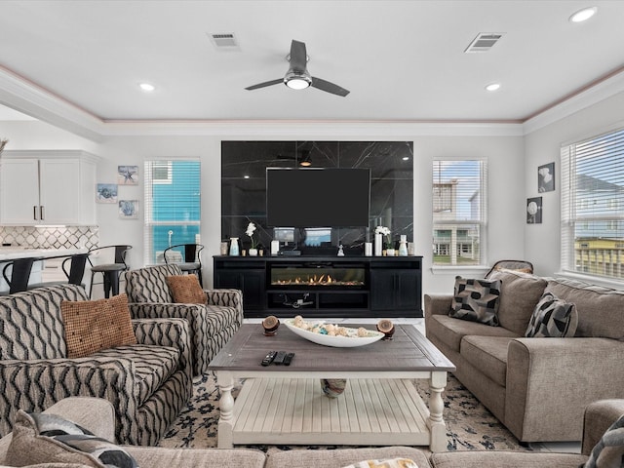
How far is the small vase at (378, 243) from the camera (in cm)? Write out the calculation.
Opposite edges: (378, 233), (378, 256)
Real size ≈ 33.6 cm
Size in the image = 256 - 233 = 23 px
Focal length ≈ 350 px
Distance from the camera = focal length × real size / size in the image = 350 × 33.6 / 23 = 511.3 cm
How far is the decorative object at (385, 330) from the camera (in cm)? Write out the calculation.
Opposite edges: (385, 319), (385, 339)
Real size ≈ 13.2 cm
Size in the image = 339 - 319 = 20 px
Distance from the camera = focal length × real size / size in the image = 350 × 13.2 / 20 = 231.0 cm
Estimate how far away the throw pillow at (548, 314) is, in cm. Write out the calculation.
Opposite edges: (528, 322), (578, 322)
Real size ≈ 30.5 cm
Size in the image = 578 - 528 = 50 px
Distance from the camera = focal length × real size / size in the image = 350 × 30.5 / 50 = 213.5 cm
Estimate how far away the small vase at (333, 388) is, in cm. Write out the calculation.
Opposite edges: (320, 383), (347, 383)
Real size ≈ 16.1 cm
Size in the image = 347 - 320 = 27 px
Distance from the camera = focal length × real size / size in the image = 350 × 16.1 / 27 = 208.7 cm
